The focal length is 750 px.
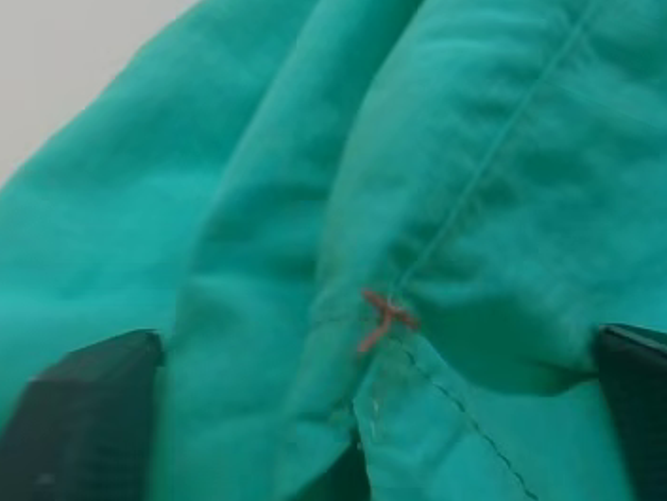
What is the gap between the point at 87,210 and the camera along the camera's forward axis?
0.353 ft

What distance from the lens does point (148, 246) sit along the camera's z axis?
0.104m

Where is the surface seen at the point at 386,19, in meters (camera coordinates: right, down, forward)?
(0.007, -0.032, 0.106)

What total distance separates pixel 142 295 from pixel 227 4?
50 millimetres

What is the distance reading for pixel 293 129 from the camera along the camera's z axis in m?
0.101

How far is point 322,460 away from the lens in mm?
82

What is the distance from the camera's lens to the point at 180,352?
94mm

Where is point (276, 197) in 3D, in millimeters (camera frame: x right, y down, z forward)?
(-8, -7, 100)

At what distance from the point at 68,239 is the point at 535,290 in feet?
0.211

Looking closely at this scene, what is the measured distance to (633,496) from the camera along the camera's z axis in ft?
0.295

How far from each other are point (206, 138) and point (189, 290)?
26 mm

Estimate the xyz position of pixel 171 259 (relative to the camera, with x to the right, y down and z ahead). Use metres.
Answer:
(-0.023, 0.001, 0.103)

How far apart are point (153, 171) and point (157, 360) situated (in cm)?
3.2

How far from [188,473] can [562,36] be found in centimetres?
7.1

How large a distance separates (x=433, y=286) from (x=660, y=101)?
0.132 feet

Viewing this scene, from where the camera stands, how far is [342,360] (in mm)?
85

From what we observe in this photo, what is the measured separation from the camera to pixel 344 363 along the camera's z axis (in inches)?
3.34

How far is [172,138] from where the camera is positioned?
4.40 inches
